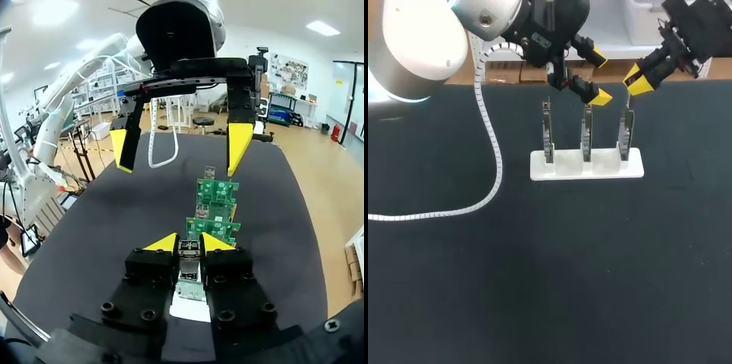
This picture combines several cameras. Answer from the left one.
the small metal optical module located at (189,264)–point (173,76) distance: 17.5 cm
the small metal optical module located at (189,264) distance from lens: 11.7 cm
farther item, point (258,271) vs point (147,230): point (147,230)
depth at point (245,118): 10.6 cm
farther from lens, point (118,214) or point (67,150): point (67,150)
